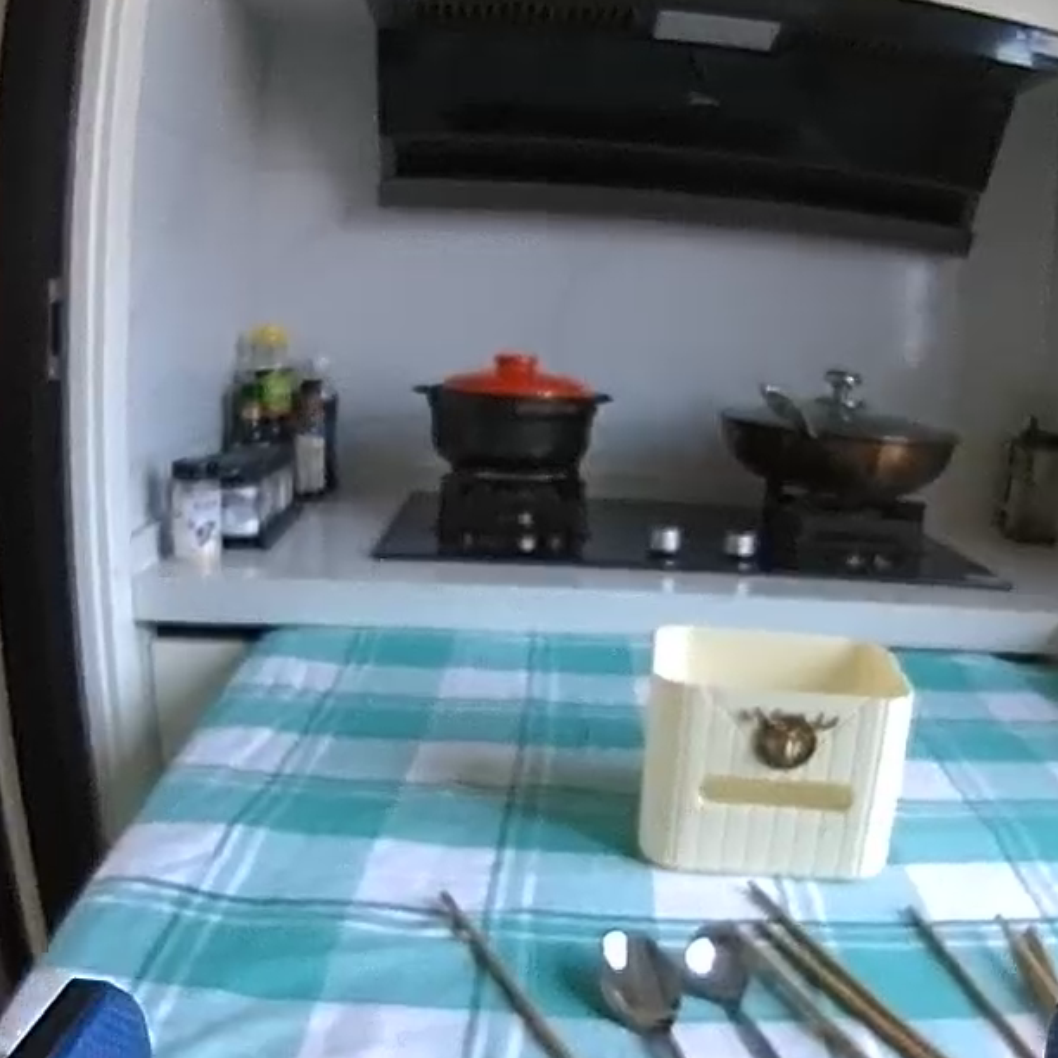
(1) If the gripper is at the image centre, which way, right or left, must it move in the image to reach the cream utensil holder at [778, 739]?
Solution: right
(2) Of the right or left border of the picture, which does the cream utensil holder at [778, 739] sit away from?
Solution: left
